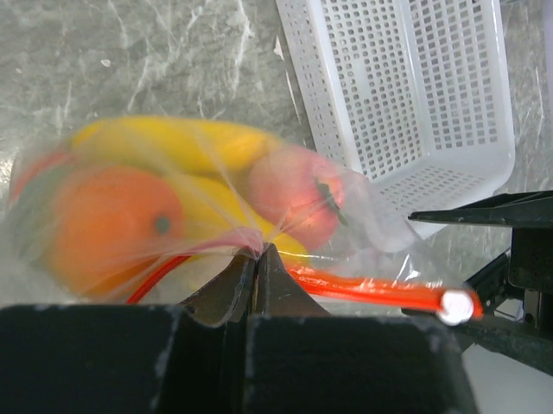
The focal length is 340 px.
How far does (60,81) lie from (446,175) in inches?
17.74

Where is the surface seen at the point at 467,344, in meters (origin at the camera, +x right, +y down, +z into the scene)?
(0.336, 0.238, 0.586)

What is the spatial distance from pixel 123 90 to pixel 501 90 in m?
0.433

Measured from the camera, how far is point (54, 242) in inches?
9.93

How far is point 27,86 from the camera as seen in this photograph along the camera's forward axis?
26.7 centimetres

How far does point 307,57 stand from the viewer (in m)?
0.358

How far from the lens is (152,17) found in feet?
1.007

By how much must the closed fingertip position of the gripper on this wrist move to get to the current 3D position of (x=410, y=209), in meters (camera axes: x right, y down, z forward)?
(0.171, -0.018, 0.261)

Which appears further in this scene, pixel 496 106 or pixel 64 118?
pixel 496 106

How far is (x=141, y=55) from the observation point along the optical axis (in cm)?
30.5

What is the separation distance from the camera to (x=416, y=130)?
1.605ft

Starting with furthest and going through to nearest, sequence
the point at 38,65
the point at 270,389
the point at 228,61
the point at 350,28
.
the point at 350,28 → the point at 228,61 → the point at 38,65 → the point at 270,389

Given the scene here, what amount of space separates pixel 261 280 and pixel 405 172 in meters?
0.429

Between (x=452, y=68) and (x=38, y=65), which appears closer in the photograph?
(x=38, y=65)

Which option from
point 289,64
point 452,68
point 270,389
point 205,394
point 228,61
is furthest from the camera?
point 452,68

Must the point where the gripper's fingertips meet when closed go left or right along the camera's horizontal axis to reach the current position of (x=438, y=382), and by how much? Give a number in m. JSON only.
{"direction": "right", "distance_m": 0.020}

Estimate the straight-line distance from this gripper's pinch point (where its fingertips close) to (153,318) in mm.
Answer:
117

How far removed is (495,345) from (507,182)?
1.858 ft

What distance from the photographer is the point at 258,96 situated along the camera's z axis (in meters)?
0.364

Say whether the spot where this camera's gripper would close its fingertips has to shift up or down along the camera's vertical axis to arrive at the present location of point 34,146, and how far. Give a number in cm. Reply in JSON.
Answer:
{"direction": "up", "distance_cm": 6.9}

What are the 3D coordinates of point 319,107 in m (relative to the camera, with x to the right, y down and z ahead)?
(0.047, -0.109, 0.363)

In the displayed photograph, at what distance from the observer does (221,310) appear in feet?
0.250

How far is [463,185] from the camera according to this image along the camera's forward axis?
1.402ft

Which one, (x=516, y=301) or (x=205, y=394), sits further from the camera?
(x=516, y=301)

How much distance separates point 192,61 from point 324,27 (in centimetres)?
13.1

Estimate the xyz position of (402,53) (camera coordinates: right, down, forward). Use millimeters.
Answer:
(175, -216, 464)

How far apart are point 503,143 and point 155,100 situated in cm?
42.0
